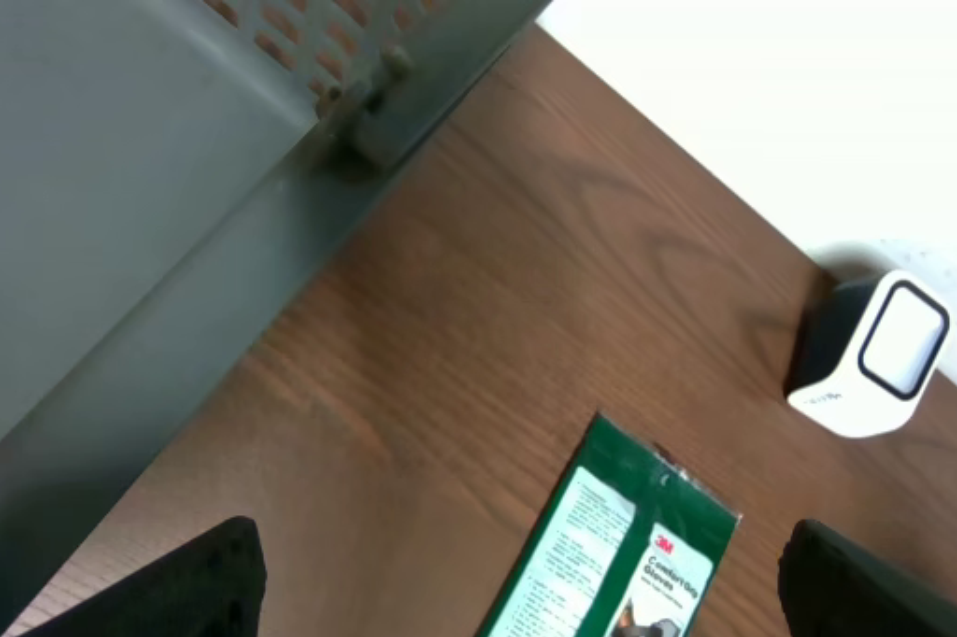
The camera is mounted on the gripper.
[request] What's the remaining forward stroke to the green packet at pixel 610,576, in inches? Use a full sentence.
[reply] Counting only the direction the gripper points, the green packet at pixel 610,576 is ahead of the jaw tips by 8.7 inches.
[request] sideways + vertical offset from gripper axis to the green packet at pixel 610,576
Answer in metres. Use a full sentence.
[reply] The in-plane displacement from the gripper axis to the green packet at pixel 610,576 amounts to 0.056 metres right and 0.248 metres down.
